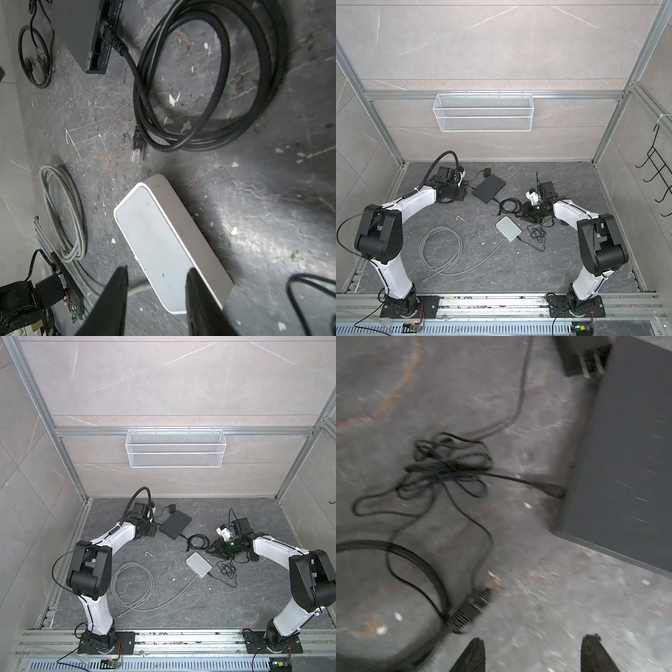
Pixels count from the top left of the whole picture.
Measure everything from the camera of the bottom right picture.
What side-to-side motion aligns the claw with the black power adapter at pixel (582, 351)? Give it in inches. right: 1.7 in
What's the depth to the black power adapter at pixel (582, 351)? Give it in inches. about 7.2 in
